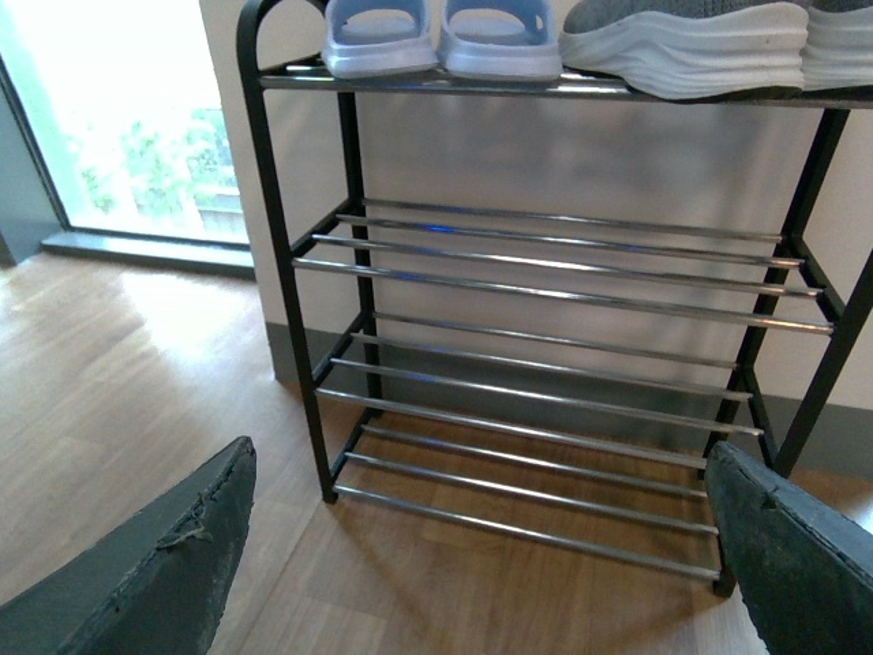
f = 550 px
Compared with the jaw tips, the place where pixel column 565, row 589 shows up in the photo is lower.
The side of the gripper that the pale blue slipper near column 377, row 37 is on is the left.
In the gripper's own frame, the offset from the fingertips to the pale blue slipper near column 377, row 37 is 5.9 cm to the left, 5.8 cm up and 43.6 cm forward.
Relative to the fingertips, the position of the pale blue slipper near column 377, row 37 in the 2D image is higher.
